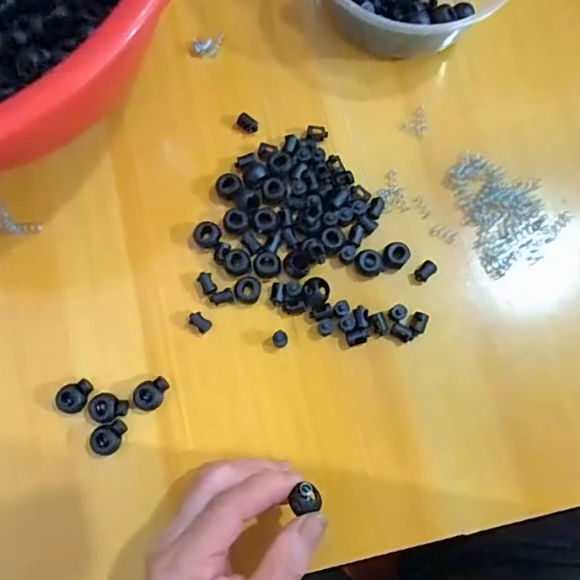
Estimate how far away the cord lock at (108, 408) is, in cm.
30.8
